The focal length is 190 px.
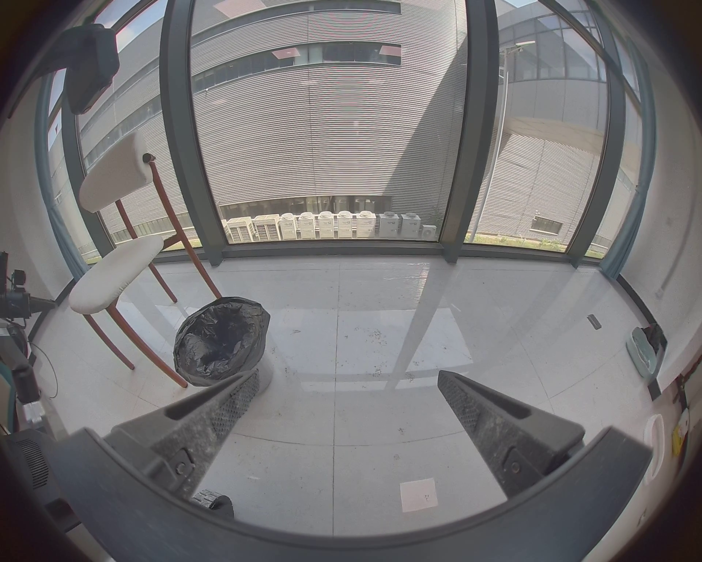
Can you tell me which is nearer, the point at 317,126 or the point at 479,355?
the point at 479,355

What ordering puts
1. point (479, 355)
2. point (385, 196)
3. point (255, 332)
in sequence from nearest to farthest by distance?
point (255, 332) → point (479, 355) → point (385, 196)

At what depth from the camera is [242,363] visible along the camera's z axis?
0.383m

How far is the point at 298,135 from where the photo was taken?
771mm

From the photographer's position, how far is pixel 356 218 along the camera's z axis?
106.1 cm

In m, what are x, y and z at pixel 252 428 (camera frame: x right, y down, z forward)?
(-0.299, 0.436, 0.436)

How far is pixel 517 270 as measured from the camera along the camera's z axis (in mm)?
1009

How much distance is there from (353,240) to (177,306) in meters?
1.068

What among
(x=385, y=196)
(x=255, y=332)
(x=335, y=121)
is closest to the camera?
(x=255, y=332)

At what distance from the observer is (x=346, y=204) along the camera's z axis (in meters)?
1.011

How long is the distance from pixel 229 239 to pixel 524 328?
69.15 inches

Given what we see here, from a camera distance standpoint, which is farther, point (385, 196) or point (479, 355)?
point (385, 196)

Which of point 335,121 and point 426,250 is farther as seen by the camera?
point 426,250

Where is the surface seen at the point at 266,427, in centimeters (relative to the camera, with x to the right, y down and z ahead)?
(-25.3, 42.8, 44.3)

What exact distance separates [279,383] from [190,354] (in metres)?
0.298

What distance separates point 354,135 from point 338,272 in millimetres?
700

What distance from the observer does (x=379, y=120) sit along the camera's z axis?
73.3cm

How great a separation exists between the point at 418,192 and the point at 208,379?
3.885 feet

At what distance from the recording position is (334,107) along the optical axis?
2.272ft

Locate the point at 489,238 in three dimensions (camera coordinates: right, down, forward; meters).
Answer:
(0.946, -0.305, 1.112)

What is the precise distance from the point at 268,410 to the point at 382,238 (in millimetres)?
1037

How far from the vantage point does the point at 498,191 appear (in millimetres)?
913

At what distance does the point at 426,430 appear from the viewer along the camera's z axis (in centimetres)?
44.2
